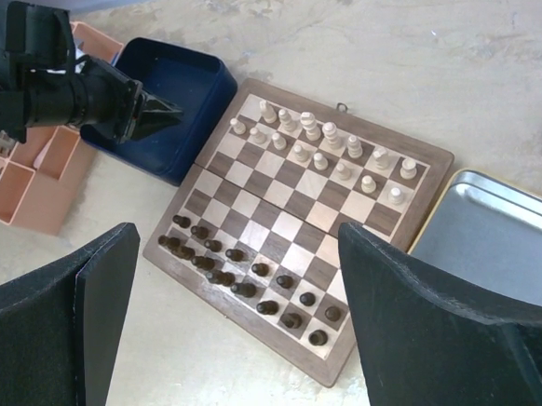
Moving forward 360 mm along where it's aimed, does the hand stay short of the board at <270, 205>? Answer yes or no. no
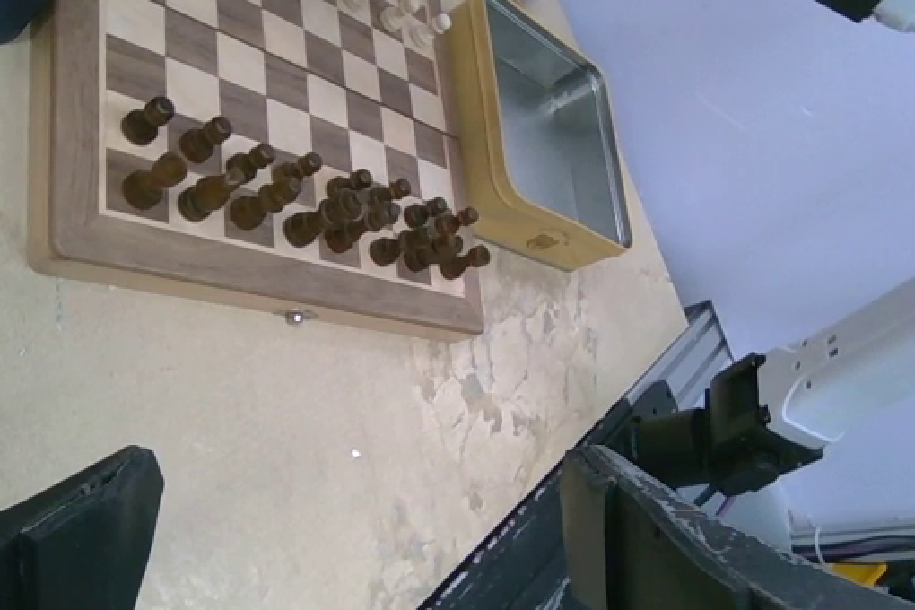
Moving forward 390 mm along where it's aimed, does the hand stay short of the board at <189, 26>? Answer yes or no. no
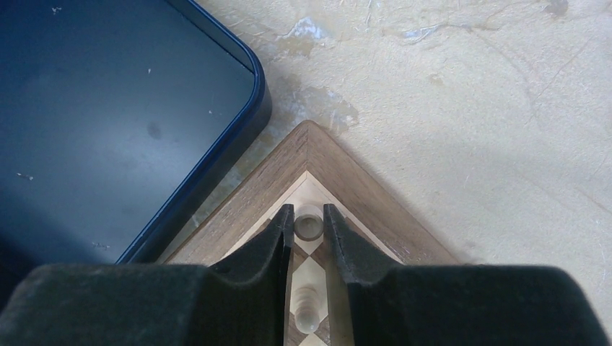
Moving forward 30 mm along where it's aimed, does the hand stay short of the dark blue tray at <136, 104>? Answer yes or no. yes
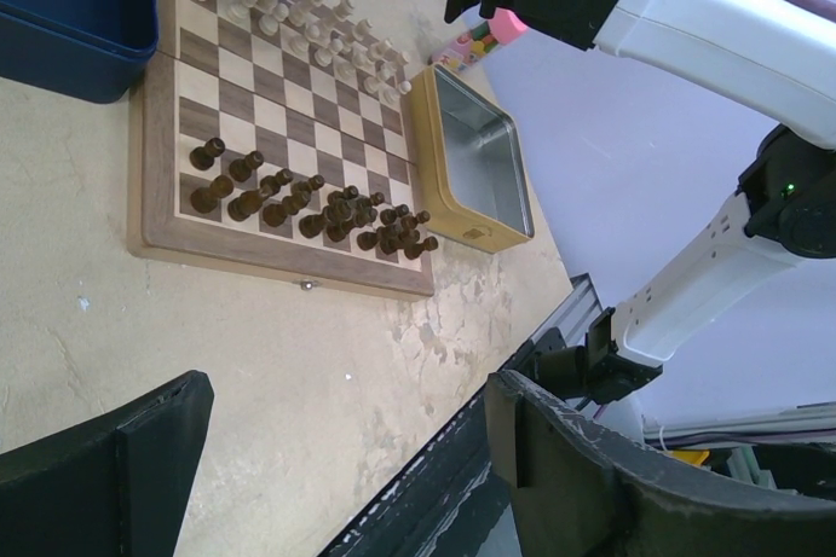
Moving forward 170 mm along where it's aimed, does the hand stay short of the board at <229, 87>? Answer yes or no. yes
